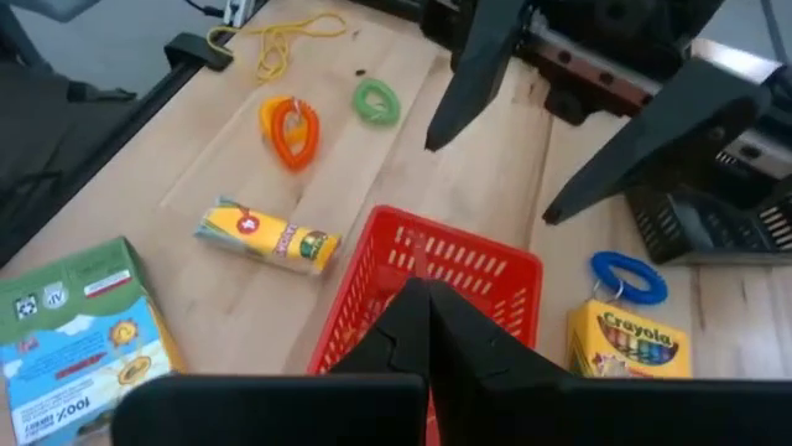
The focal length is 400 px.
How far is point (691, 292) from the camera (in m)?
0.327
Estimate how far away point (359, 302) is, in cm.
26.2
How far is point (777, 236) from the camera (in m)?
0.353
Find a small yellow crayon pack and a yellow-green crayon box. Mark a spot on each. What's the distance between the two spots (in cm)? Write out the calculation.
Small yellow crayon pack: at (281, 243), depth ~ 26.9 cm
Yellow-green crayon box: at (623, 346), depth ~ 26.6 cm
Difference across the image ~ 23.7 cm
Depth difference = 26.9 - 26.6 = 0.3 cm
Total distance = sqrt(difference across the image**2 + depth difference**2) = sqrt(23.7**2 + 0.3**2) = 23.7 cm
